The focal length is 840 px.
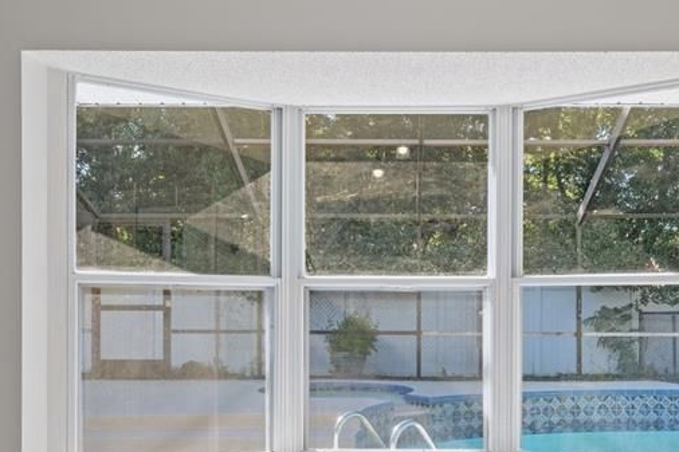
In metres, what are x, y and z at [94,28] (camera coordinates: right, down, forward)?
(-0.88, -0.70, 3.20)

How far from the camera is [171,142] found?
3.60 m

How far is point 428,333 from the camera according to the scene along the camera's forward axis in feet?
12.4

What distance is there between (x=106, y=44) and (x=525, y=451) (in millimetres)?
2395

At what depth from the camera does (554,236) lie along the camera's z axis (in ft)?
11.9

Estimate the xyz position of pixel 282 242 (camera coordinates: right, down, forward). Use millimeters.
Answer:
(-252, 78, 3824)

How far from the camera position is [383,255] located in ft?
12.5

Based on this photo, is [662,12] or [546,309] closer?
[662,12]

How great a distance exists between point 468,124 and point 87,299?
71.4 inches

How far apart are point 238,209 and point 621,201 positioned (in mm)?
1640

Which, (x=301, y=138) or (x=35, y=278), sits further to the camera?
(x=301, y=138)

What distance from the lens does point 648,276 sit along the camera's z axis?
10.9ft

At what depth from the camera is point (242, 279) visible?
3683mm

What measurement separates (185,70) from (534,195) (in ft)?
5.13

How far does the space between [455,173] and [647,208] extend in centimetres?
87

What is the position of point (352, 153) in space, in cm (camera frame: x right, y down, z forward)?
(6, -32, 387)

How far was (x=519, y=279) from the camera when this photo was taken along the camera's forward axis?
3.67 meters

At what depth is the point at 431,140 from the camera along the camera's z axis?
3.84 metres

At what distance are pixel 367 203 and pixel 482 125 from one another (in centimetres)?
63

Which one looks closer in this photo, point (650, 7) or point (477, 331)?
point (650, 7)

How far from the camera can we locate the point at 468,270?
379 cm
